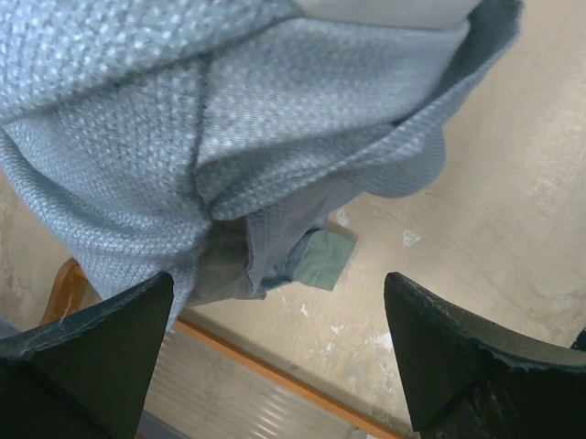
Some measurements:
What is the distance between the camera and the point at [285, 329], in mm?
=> Roughly 389 millimeters.
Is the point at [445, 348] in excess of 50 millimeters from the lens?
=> Yes
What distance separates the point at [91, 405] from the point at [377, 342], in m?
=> I'd say 0.323 meters.
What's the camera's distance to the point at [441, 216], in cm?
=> The depth is 34.6 centimeters.
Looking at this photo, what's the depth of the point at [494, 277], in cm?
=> 34.2 centimeters.
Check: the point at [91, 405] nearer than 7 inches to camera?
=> Yes
